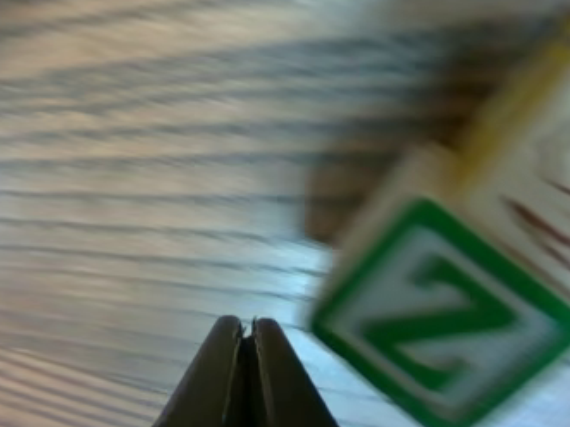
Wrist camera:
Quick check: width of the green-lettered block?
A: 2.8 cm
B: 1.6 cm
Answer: A
